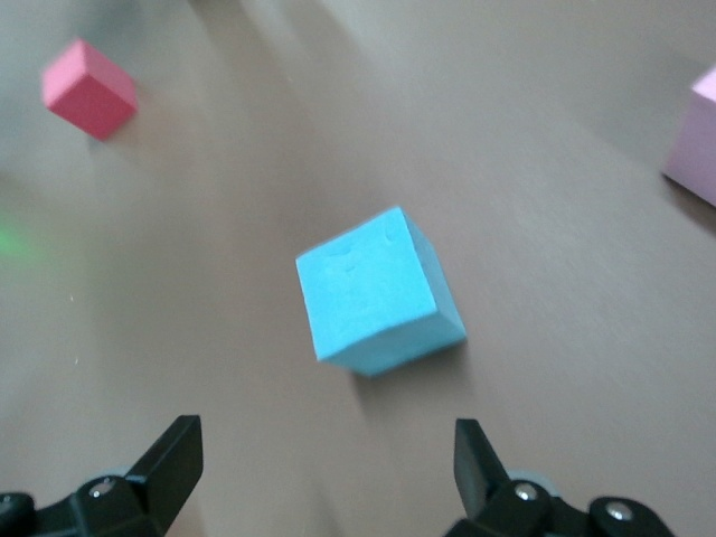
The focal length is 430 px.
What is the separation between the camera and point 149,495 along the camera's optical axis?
11.4cm

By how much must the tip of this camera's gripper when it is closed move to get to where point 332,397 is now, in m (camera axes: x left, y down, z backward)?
(0.006, 0.015, -0.092)

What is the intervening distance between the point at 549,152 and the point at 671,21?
0.10 meters

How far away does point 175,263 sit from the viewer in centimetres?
35.8

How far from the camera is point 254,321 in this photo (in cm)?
30.1

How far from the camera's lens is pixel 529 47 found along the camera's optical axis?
0.28 metres

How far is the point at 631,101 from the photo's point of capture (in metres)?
0.24

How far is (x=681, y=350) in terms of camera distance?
0.19 m

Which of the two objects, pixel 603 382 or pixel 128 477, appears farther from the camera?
pixel 603 382

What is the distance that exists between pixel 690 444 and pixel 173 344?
12.46 inches

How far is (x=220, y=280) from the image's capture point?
1.077 ft

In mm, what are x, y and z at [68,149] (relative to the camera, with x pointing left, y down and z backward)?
(345, -143, -506)

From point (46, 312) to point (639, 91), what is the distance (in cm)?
51.1

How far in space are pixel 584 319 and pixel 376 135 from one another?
184 millimetres

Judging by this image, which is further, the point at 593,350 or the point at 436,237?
the point at 436,237

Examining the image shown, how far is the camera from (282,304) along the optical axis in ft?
0.97

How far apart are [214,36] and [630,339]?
0.47m

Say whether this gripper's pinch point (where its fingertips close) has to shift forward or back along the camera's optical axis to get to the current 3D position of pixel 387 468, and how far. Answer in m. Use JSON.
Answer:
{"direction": "forward", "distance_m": 0.064}

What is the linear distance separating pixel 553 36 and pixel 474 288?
0.17 meters

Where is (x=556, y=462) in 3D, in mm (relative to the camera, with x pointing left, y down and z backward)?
(-90, 88, -197)

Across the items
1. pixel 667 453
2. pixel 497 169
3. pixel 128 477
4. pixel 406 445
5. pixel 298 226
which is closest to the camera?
pixel 128 477

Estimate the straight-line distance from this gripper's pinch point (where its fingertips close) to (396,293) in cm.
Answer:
6.5

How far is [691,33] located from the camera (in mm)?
238

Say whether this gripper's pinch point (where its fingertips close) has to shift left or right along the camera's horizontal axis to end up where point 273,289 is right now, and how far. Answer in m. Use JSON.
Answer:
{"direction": "left", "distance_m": 0.050}

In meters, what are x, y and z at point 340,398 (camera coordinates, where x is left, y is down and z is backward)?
(0.012, 0.075, -0.253)

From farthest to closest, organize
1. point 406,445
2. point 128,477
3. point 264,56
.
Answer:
point 264,56 > point 406,445 > point 128,477

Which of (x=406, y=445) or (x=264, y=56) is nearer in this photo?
(x=406, y=445)
